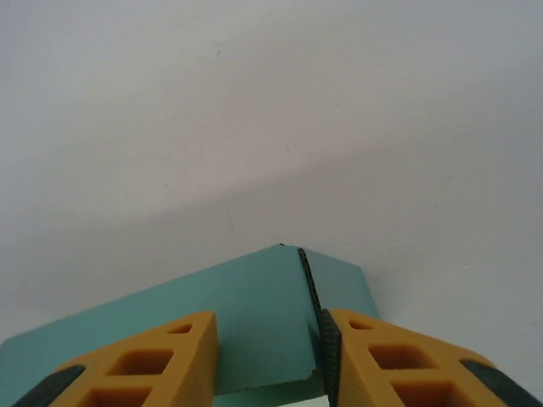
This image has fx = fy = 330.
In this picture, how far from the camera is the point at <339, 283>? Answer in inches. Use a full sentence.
The range from the camera to the point at <339, 283> is 5.6 inches.

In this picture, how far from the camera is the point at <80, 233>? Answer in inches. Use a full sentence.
The range from the camera to the point at <80, 233> is 11.2 inches.

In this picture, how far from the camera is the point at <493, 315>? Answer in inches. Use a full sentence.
The range from the camera to the point at <493, 315> is 6.4 inches.

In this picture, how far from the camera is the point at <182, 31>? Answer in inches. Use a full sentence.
The range from the camera to the point at <182, 31> is 11.6 inches.

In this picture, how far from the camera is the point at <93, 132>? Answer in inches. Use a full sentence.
The range from the camera to the point at <93, 132> is 12.2 inches.

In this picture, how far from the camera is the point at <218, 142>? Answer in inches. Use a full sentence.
The range from the camera to the point at <218, 142> is 9.9 inches.

